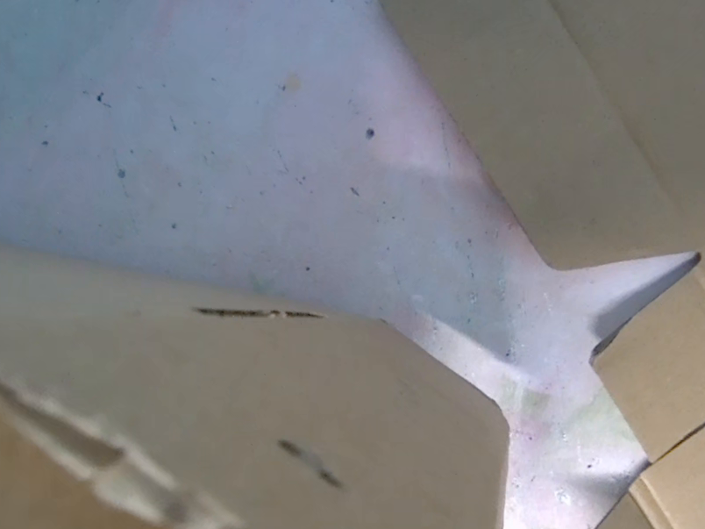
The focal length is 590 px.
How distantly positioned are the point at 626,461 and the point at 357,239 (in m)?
0.127

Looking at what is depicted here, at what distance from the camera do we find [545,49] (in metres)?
0.211

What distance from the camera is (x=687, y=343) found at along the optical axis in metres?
0.189

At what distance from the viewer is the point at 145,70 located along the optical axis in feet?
0.827

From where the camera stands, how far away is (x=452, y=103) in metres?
0.217

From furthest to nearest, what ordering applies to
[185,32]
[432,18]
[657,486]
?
[185,32] → [432,18] → [657,486]

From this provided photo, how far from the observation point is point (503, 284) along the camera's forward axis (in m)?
0.214

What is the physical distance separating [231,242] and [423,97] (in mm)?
87

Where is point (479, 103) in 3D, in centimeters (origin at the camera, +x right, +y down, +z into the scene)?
(4.6, -5.1, 21.4)

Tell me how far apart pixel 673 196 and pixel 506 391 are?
87mm

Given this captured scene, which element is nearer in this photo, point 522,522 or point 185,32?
point 522,522

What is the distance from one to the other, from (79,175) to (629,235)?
0.676ft

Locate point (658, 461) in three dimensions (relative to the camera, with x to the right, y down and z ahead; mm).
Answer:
(111, 66, 192)

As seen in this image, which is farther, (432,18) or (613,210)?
(432,18)

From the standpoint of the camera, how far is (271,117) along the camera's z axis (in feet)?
0.785

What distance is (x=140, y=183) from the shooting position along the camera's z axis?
0.823 feet

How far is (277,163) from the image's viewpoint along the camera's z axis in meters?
0.238

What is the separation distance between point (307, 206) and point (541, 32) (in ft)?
0.331

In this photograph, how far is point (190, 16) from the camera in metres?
0.249

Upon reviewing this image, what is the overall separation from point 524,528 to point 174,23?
0.716 feet

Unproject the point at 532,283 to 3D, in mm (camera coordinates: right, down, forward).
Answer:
(67, 7, 212)

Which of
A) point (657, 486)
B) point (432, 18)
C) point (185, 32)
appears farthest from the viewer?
point (185, 32)

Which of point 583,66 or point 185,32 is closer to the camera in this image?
point 583,66
